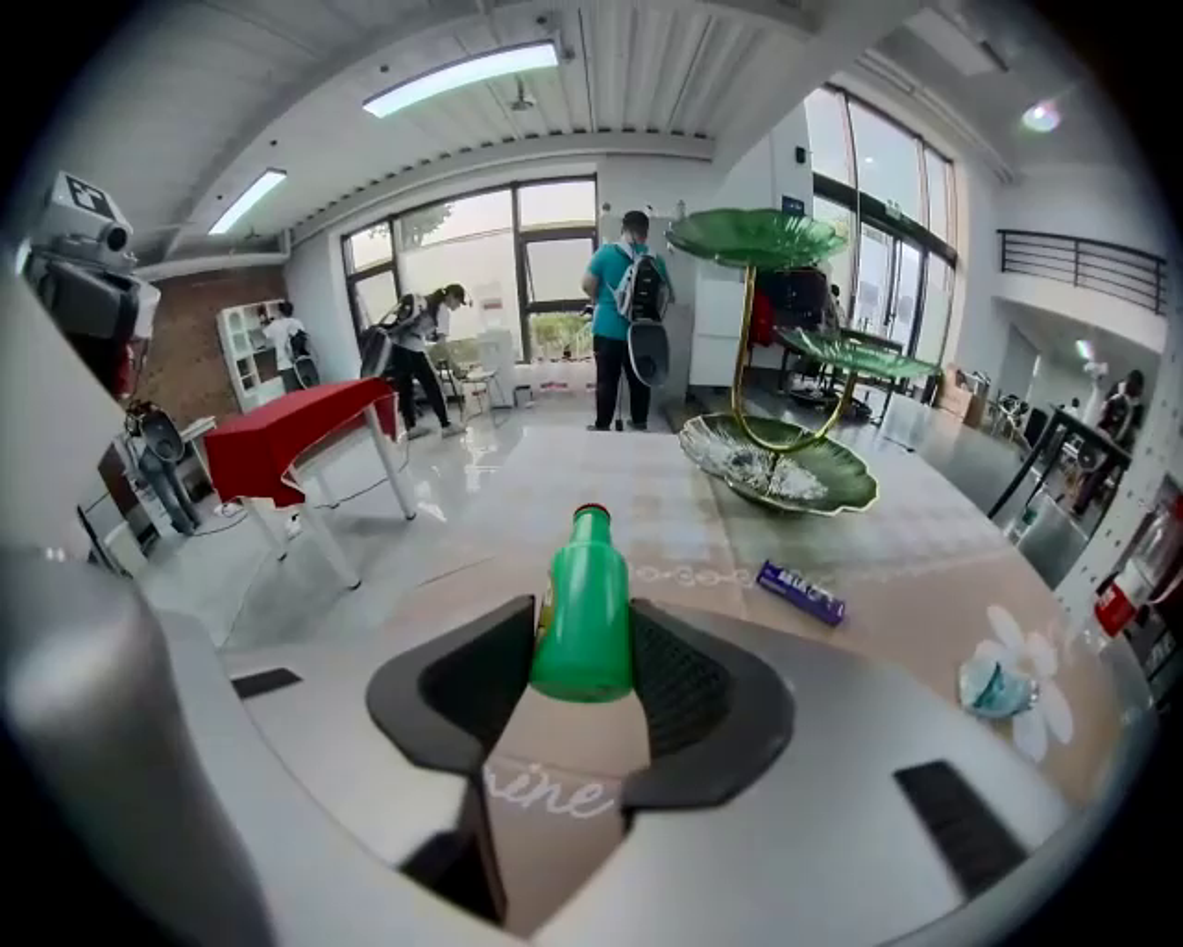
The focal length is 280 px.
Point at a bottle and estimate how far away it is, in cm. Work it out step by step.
Location: (585, 574)
Edges: (548, 606), (630, 601)
Span in the image = √((630 - 548)² + (606 - 601)²) = 82 px
Physical span ≈ 3.0 cm
Depth = focal length × physical span / span in the image = 280 × 3.0 / 82 = 10.2 cm
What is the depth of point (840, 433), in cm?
164.4
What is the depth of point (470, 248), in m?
2.73
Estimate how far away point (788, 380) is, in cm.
271.8
